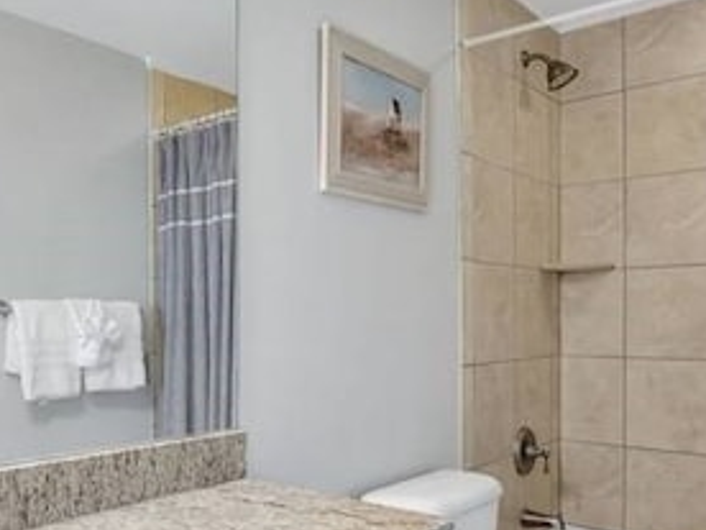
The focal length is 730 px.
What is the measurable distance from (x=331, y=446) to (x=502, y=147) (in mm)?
1326

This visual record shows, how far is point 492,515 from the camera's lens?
196cm

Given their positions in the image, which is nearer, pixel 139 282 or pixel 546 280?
pixel 139 282

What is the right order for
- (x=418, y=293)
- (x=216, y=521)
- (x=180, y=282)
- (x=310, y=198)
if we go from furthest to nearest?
(x=418, y=293) > (x=310, y=198) > (x=180, y=282) > (x=216, y=521)

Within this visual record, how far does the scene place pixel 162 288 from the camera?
1371mm

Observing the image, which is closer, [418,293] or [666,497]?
[418,293]

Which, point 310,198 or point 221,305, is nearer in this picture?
point 221,305

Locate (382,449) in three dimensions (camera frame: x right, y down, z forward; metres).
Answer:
(0.07, 0.49, 1.90)

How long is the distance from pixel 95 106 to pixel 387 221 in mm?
924

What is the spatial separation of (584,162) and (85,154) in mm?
2205

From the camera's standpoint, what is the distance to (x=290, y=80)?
66.5 inches

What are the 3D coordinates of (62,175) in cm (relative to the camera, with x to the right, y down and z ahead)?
(-51, -15, 122)

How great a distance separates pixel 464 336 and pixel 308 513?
1.19 m

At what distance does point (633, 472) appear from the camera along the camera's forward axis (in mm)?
2794

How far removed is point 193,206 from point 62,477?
583mm

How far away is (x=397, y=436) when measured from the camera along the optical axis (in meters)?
1.97

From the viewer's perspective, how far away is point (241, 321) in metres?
1.52

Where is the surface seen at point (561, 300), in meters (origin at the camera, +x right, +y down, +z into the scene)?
(0.79, 0.16, 3.00)

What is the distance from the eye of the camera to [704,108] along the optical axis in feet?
9.15

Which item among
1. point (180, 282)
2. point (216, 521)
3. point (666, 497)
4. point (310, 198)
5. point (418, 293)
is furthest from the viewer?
point (666, 497)

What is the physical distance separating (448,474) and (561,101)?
5.50 feet

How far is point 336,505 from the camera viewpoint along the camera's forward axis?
1276 mm

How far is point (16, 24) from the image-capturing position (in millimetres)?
1163
